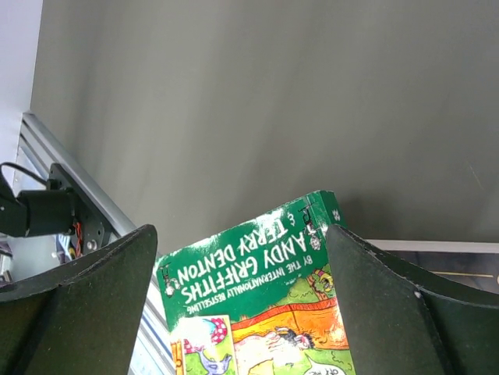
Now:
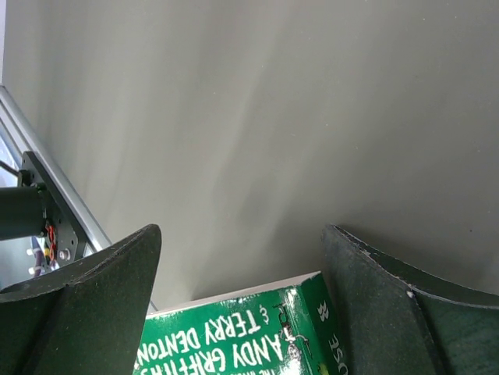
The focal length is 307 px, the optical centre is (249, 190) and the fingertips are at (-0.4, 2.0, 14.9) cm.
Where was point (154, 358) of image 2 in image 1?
[194, 277]
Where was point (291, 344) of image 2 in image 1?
[312, 236]
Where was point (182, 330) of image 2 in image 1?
[219, 249]
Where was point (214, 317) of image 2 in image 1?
[248, 232]
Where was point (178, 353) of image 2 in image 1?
[216, 268]
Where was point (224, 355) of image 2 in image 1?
[256, 260]
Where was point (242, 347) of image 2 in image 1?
[271, 250]
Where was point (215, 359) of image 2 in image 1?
[248, 266]
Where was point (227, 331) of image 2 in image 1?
[259, 241]
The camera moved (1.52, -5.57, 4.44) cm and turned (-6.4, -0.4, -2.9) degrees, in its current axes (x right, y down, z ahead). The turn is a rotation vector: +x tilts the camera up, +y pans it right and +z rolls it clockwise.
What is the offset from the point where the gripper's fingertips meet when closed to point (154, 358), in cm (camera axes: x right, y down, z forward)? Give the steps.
Match in image 1: (194, 277)
Lens distortion: small
With the camera's turn undone = (194, 277) rotated by (6.4, 0.4, 2.9) degrees = (194, 238)
Shift in y = 238 - 358 = -120 px
Pixels from centre = 238 - 190 = 48 px
Depth = (focal length * move down - pixels from centre * move ahead) / shift = (307 * (-5.57) - 48 * 4.44) / (-120) = (-1709.99 - 213.12) / (-120) = -1923.11 / (-120) = 16.0 cm
Right of the camera ~ -5.0 cm
Down from the camera ~ 8.9 cm
From the fingertips = (right, down, depth) - fingertips = (-5.0, 8.9, 16.0) - (-0.4, 2.0, 14.9) = (-4.6, 6.9, 1.1) cm
Would the fingertips close on that exact spot? no
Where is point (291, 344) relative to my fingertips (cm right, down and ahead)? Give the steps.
Match in image 1: (312, 236)
Lens distortion: small
With the camera's turn undone = (312, 236) rotated by (6.4, 0.4, 2.9) degrees = (312, 205)
Shift in y = 205 - 344 = -139 px
Pixels from centre = 205 - 190 = 15 px
Depth = (focal length * move down - pixels from centre * move ahead) / shift = (307 * (-5.57) - 15 * 4.44) / (-139) = (-1709.99 - 66.6) / (-139) = -1776.59 / (-139) = 12.8 cm
Right of the camera = (x - centre x) * depth / focal length = (291 - 249) * 12.8 / 307 = 1.8 cm
Down from the camera = (y - centre y) * depth / focal length = (344 - 190) * 12.8 / 307 = 6.4 cm
From the fingertips = (right, down, depth) - fingertips = (1.8, 6.4, 12.8) - (-0.4, 2.0, 14.9) = (2.2, 4.4, -2.1) cm
Would the fingertips close on that exact spot? maybe
